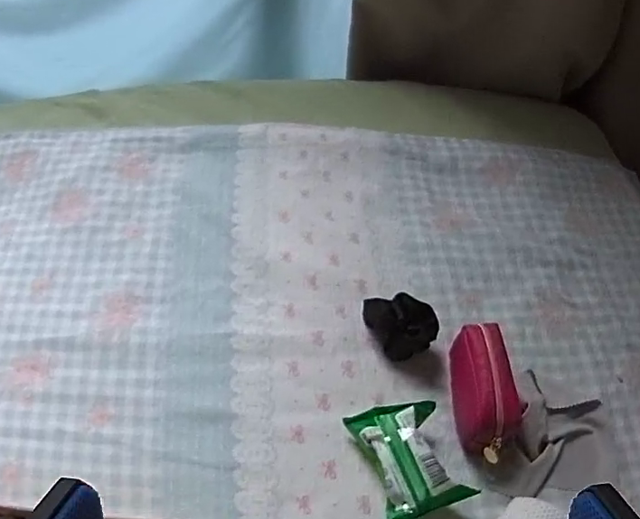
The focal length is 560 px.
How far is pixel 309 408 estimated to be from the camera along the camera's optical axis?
18.12 inches

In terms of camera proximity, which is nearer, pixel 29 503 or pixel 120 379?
pixel 29 503

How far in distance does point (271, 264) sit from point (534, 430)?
294 millimetres

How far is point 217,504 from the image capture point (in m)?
0.404

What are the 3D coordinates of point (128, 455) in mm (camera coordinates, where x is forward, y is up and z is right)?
(423, -159, -161)

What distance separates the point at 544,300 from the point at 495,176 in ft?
0.597

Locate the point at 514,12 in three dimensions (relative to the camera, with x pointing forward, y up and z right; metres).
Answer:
(0.672, 0.344, 0.258)

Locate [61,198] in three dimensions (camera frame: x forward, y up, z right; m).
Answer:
(0.596, 0.078, -0.299)

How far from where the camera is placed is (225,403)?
458 mm

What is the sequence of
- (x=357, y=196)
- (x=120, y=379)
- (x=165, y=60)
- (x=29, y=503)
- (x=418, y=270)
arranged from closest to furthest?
(x=29, y=503) < (x=120, y=379) < (x=418, y=270) < (x=357, y=196) < (x=165, y=60)

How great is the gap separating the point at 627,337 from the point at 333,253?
1.066 ft

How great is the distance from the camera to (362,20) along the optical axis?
750 millimetres

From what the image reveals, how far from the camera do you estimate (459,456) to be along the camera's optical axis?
43.8cm

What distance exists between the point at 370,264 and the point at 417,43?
1.256 ft

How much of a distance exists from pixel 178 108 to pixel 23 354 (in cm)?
38.3

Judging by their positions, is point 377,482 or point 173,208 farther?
point 173,208

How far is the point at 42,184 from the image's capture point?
607 mm

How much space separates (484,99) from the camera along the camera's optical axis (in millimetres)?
779

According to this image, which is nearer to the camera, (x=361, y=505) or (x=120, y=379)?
(x=361, y=505)

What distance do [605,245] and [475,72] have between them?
329mm

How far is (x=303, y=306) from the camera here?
20.54 inches

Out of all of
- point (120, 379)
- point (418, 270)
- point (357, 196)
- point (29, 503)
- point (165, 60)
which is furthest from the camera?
point (165, 60)

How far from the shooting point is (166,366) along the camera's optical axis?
476 mm
